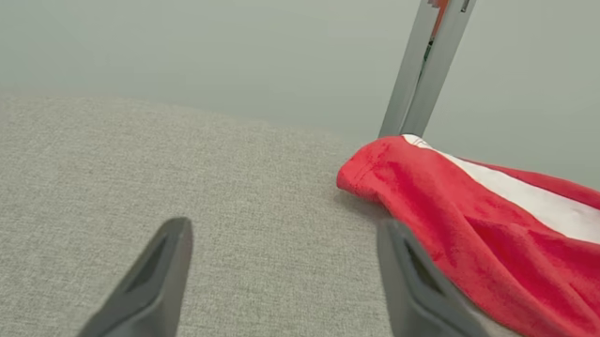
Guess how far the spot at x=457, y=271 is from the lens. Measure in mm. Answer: about 279 mm
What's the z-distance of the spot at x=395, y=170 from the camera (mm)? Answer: about 337 mm
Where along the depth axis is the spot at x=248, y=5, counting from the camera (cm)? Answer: about 70.2 cm
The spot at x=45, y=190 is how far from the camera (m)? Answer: about 0.294 m
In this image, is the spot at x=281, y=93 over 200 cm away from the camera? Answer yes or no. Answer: no
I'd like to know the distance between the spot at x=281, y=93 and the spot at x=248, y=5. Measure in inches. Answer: about 5.7 in
